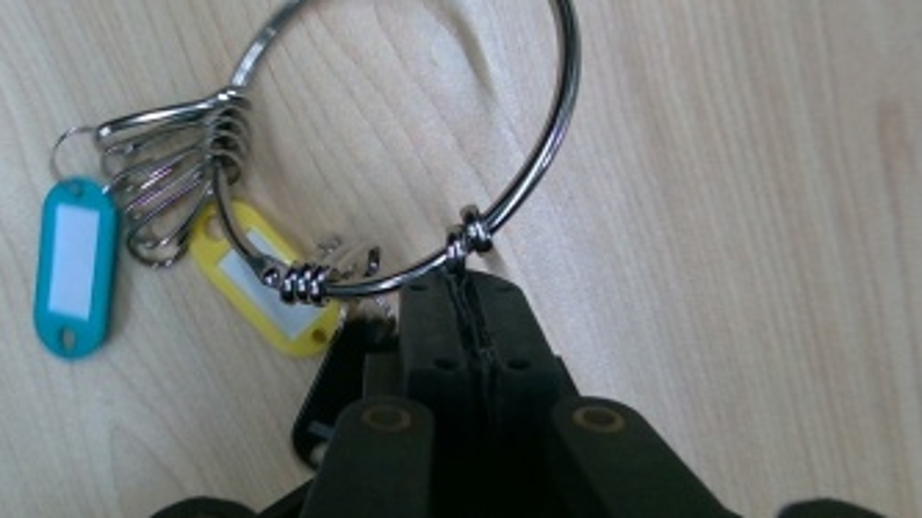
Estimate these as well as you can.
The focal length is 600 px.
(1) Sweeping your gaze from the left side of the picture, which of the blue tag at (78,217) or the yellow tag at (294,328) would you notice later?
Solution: the yellow tag
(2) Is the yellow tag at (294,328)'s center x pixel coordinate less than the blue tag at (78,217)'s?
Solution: no
